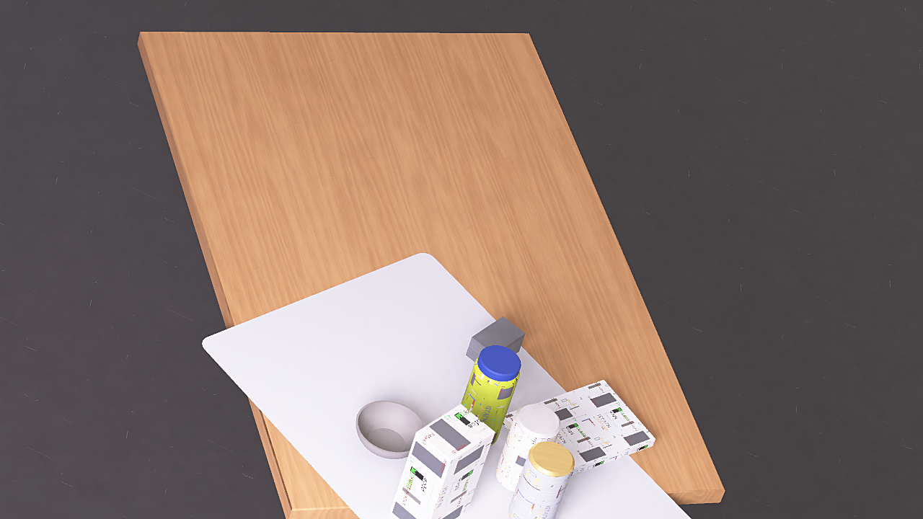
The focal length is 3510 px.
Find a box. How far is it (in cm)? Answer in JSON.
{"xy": [443, 467], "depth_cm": 474.6}
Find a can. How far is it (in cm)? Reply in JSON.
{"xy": [542, 482], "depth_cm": 482.8}
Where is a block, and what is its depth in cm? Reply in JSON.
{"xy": [496, 336], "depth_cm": 511.5}
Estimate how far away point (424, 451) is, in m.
4.76
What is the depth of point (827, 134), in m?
7.21
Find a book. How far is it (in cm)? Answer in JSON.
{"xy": [595, 426], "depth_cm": 506.0}
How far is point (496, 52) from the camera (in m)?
5.66
